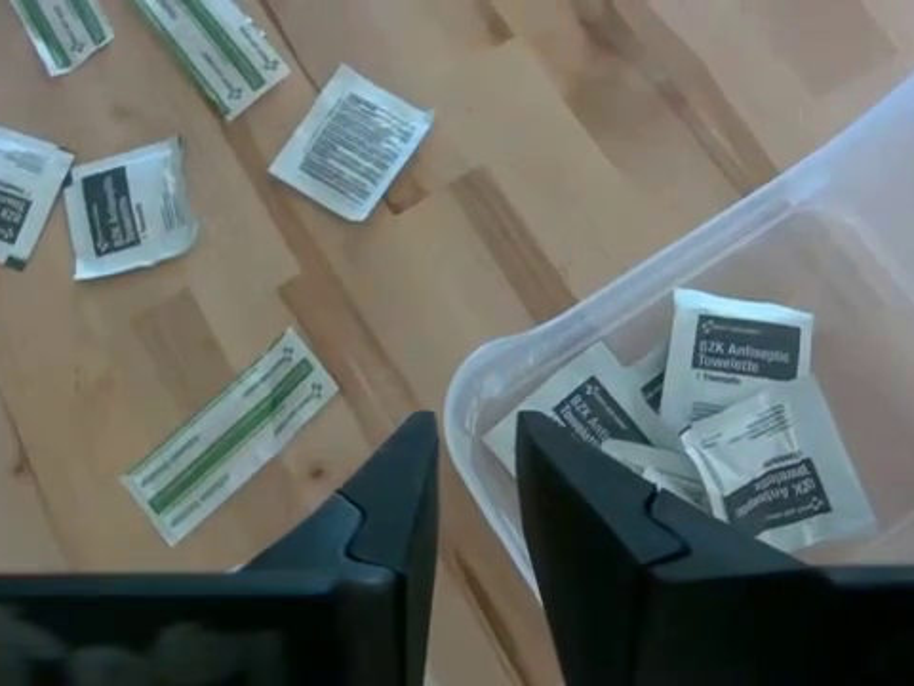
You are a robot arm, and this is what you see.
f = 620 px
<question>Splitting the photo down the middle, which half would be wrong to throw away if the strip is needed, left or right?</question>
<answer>left</answer>
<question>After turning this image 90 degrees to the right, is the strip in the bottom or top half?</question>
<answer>top</answer>
